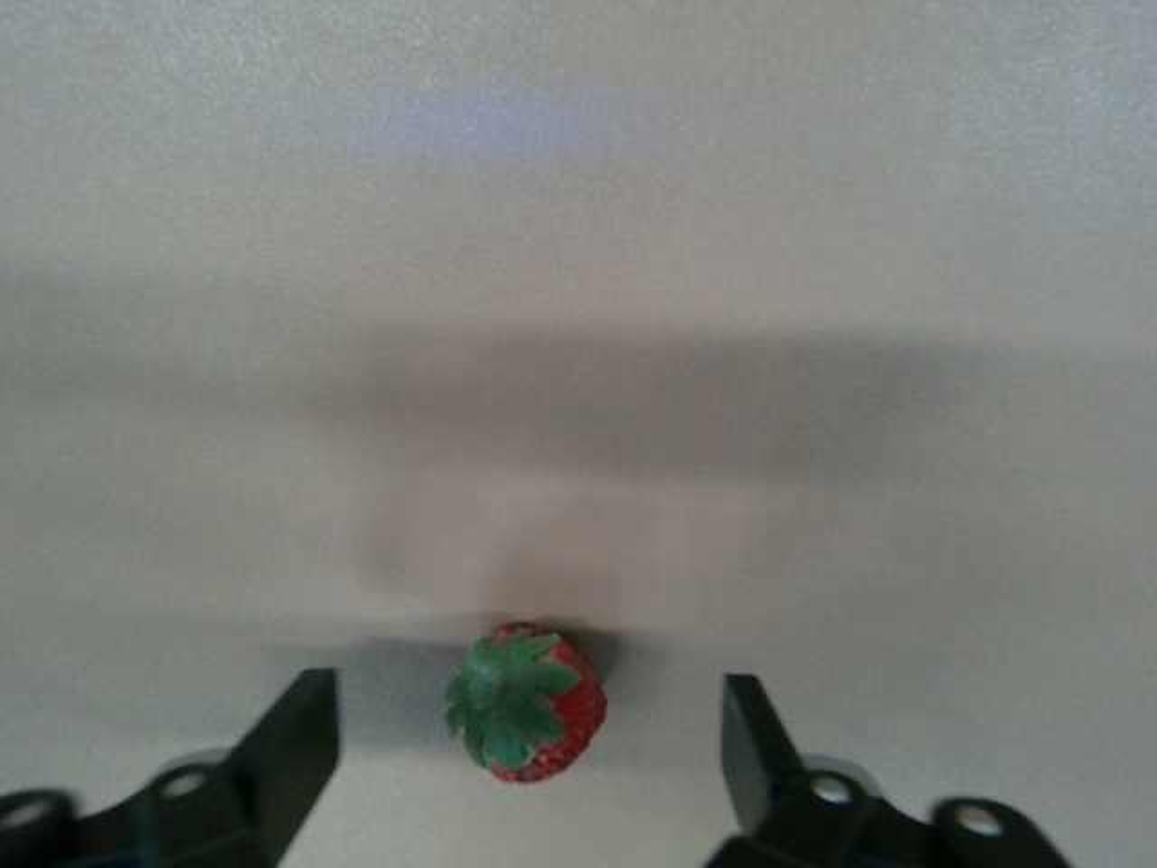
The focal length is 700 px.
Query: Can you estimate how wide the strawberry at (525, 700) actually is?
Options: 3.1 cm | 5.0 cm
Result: 3.1 cm
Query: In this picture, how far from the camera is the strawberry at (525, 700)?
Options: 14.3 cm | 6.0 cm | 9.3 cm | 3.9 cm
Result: 14.3 cm
